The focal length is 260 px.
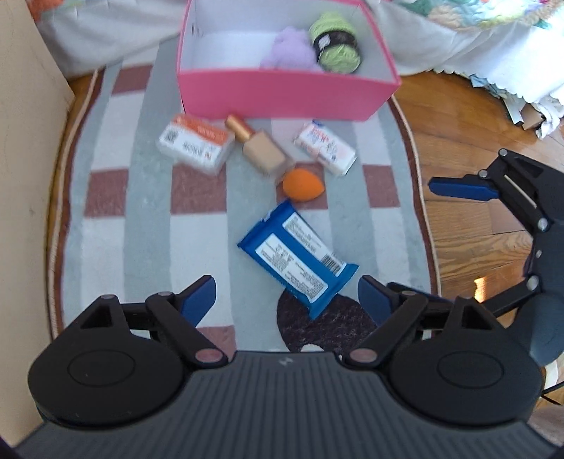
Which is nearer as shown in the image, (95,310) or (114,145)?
(95,310)

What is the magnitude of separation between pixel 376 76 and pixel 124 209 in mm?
405

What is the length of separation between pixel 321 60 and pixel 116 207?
0.371 meters

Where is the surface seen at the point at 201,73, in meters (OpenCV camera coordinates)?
(-0.091, -0.158, 0.249)

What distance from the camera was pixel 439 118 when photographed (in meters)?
0.463

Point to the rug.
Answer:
[148,198]

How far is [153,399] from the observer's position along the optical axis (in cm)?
4.0

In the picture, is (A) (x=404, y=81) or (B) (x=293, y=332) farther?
(A) (x=404, y=81)

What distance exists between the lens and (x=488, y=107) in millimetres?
545

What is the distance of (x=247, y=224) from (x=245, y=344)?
0.147 metres

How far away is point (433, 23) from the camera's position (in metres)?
0.320

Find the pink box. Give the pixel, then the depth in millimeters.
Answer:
[282, 92], 303 millimeters

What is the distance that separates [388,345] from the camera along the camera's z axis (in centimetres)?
6.2

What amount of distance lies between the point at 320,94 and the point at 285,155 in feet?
0.314

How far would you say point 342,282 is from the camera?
0.300m

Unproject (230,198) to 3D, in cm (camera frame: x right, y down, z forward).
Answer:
(-6.8, -2.4, 32.6)

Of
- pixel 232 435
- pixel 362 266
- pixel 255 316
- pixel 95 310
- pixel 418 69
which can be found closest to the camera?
pixel 232 435

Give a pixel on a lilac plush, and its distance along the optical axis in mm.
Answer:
(289, 53), 361 mm

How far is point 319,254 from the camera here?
0.998 ft

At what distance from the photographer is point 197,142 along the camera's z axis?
0.988 ft

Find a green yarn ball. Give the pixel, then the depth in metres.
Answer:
(335, 42), 0.336 metres
